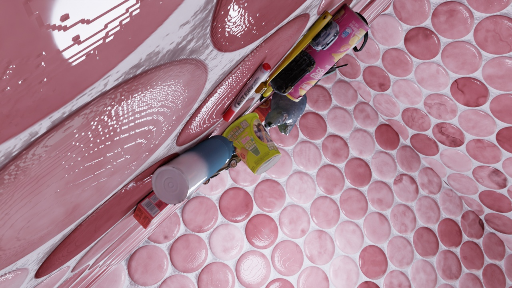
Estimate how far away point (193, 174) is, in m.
0.621
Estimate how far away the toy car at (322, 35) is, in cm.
66.5
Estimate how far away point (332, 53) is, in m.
0.733
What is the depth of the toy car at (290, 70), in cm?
73.0
